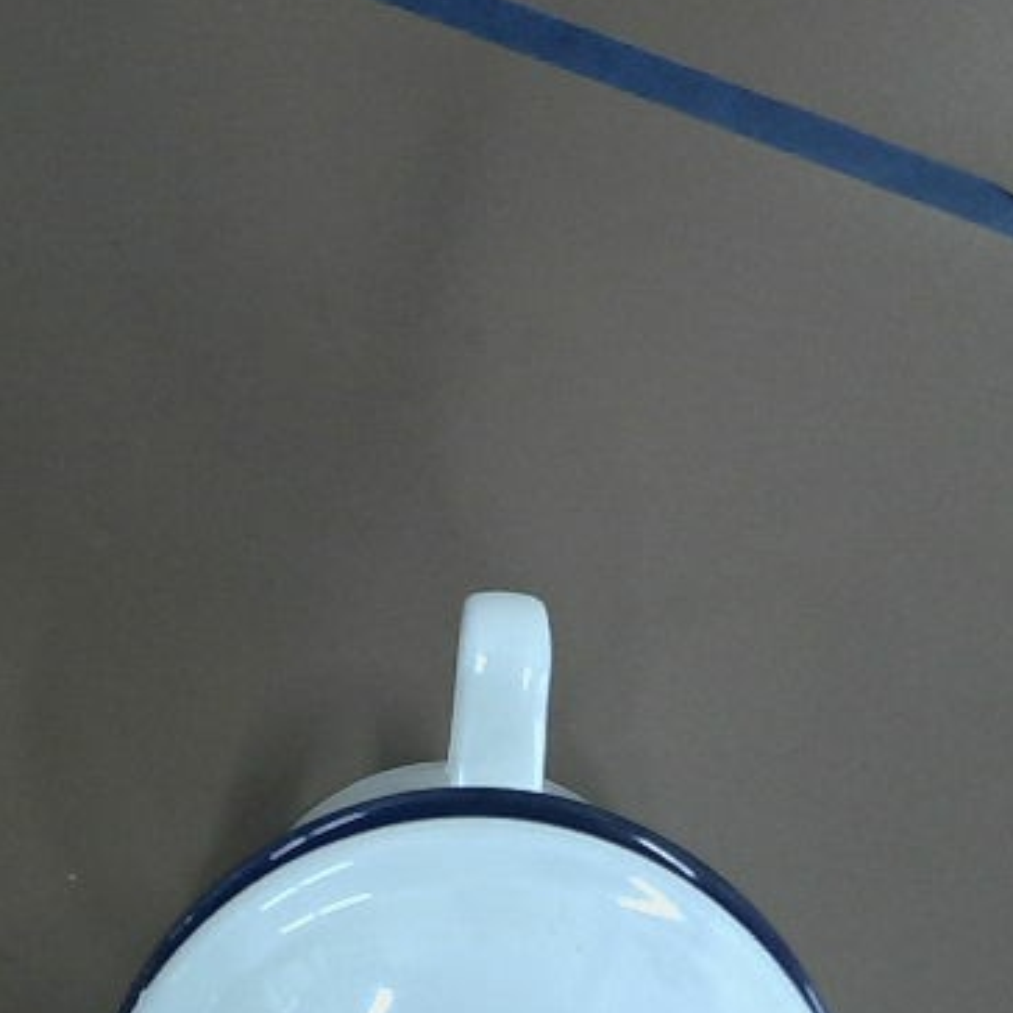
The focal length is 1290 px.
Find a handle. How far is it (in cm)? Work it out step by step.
Location: (505, 635)
Edges: (455, 688), (547, 693)
Apparent span = √((547 - 455)² + (693 - 688)²) = 92 px
Actual span ≈ 1.4 cm
Depth = focal length · actual span / apparent span = 1290 · 1.4 / 92 = 19.6 cm
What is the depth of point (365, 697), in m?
0.28
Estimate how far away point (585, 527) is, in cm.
28.2
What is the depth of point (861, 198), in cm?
28.0
